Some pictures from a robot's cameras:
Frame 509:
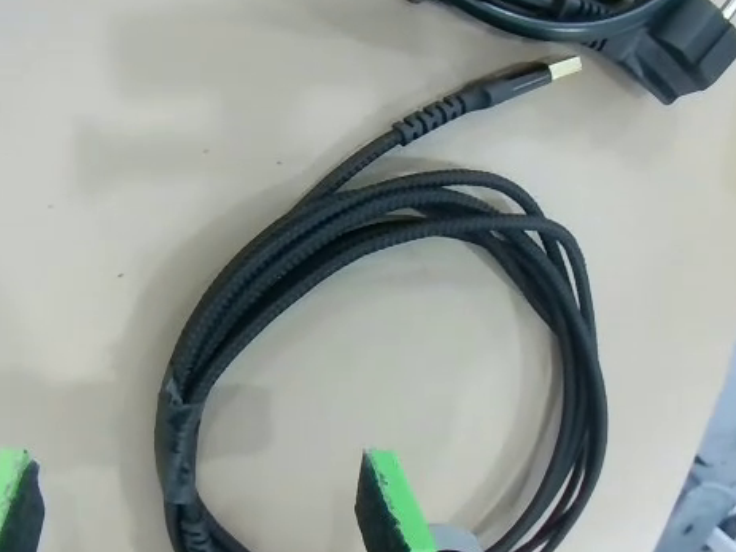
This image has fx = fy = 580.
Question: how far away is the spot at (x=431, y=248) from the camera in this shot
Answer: 165 millimeters

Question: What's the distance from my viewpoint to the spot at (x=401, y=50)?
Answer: 145 millimeters

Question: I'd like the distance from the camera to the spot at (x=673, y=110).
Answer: 178 millimeters

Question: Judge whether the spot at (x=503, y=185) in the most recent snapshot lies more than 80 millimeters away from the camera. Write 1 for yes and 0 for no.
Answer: 1

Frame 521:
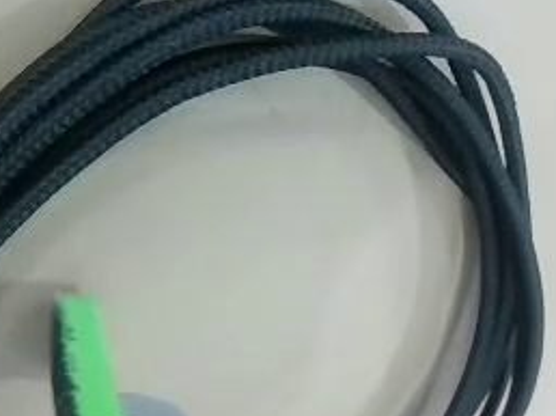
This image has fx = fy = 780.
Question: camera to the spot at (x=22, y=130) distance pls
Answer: 119 millimeters

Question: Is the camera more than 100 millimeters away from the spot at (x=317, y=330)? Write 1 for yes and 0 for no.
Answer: 1

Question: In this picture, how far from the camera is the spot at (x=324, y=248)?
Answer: 169 millimeters

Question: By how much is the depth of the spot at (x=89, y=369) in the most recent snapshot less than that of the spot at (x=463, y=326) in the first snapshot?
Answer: 57 millimeters

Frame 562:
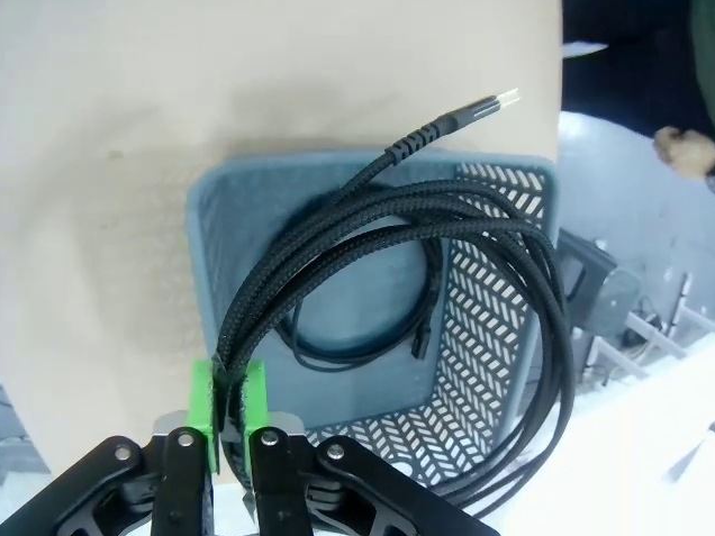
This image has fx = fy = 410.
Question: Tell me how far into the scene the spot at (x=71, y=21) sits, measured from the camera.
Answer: 211 millimeters

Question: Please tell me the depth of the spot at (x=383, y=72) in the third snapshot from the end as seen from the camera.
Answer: 145 millimeters

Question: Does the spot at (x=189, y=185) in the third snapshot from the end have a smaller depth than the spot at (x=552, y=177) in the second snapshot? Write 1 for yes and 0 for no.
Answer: 1

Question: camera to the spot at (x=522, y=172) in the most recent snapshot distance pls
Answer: 263 millimeters

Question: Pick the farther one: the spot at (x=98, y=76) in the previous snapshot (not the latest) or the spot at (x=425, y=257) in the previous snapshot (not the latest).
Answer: the spot at (x=425, y=257) in the previous snapshot (not the latest)

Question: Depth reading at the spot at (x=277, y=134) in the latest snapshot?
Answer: 296 millimeters

